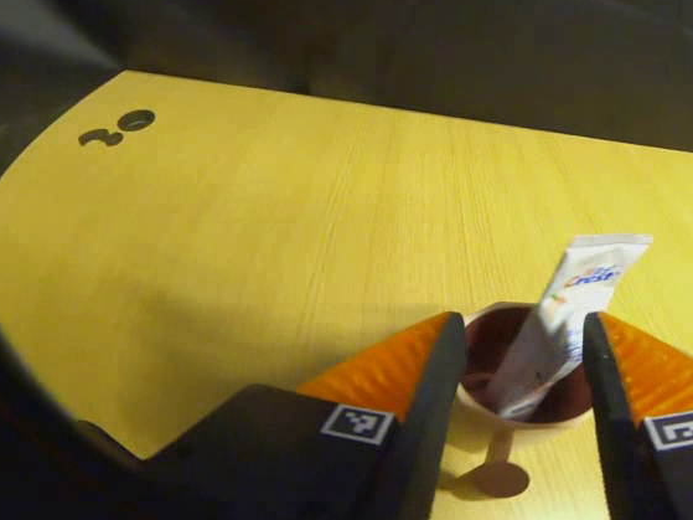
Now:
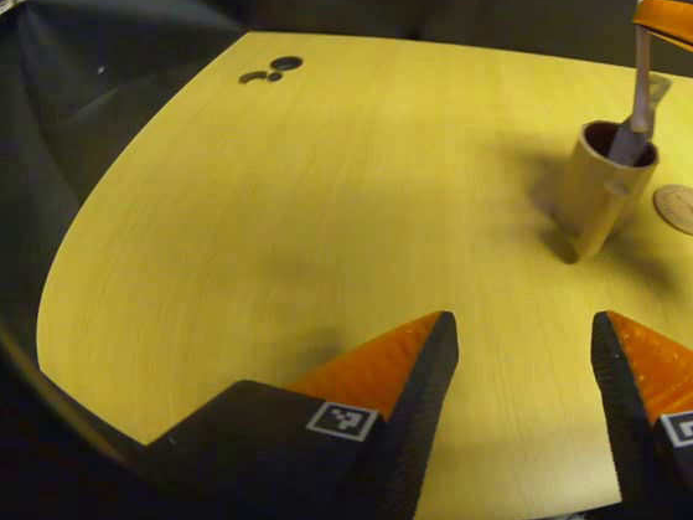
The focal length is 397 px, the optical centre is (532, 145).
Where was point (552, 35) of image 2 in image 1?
[481, 91]
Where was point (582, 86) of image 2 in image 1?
[516, 159]
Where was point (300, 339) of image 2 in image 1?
out of view
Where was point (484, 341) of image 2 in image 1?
out of view
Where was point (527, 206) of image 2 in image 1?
hidden
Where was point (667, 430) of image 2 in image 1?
on the gripper
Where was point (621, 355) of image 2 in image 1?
on the gripper
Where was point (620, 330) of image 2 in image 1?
on the gripper
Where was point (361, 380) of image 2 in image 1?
on the gripper
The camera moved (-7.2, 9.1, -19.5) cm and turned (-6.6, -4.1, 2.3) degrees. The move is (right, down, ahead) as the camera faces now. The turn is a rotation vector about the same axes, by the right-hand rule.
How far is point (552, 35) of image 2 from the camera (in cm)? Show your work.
Match in image 1: (481, 91)
Lens distortion: too large to triangulate
Depth by eye ≈ 70.0 cm
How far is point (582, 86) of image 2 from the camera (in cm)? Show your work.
Match in image 1: (516, 159)
Lens distortion: too large to triangulate
Depth by eye ≈ 65.7 cm
